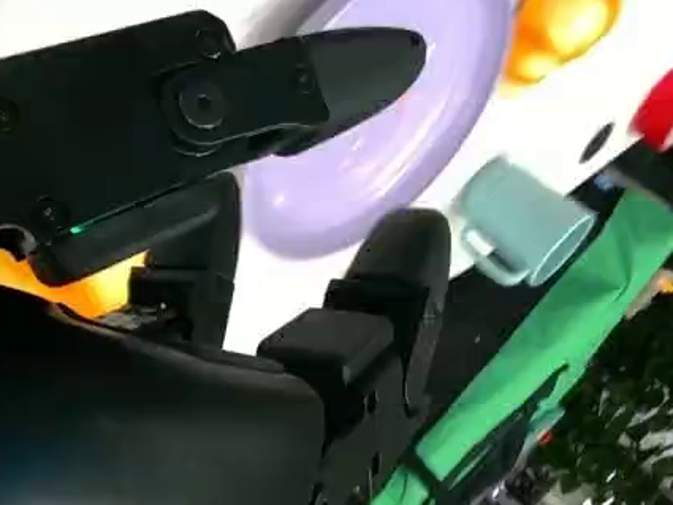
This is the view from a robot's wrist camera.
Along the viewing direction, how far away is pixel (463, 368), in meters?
0.944 meters.
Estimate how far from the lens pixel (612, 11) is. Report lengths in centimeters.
41.1 centimeters.
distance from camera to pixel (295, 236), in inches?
14.5 inches.
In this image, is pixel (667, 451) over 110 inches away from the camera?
Yes.
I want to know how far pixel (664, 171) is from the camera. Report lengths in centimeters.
141.1 centimeters.
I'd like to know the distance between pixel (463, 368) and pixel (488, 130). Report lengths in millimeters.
523 millimeters.
